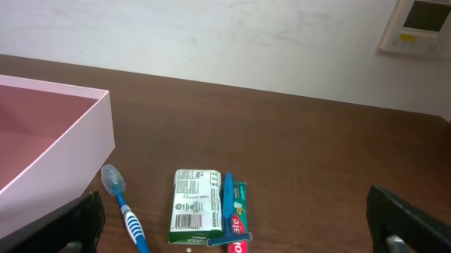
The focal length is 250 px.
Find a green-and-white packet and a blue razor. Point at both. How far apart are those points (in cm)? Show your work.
Green-and-white packet: pixel (198, 207), depth ≈ 26.0 cm
Blue razor: pixel (227, 199), depth ≈ 27.9 cm
Difference in the image plane ≈ 3.1 cm
Depth difference = 27.9 - 26.0 = 1.9 cm
Distance = √(difference in the image plane² + depth difference²) = √(3.1² + 1.9²) = 3.6 cm
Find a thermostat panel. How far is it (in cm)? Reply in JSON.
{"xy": [423, 22], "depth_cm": 52.9}
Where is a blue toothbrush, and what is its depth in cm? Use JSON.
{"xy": [127, 209], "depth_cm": 26.6}
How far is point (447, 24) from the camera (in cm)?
52.8
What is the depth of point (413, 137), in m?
0.52
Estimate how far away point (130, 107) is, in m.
0.47
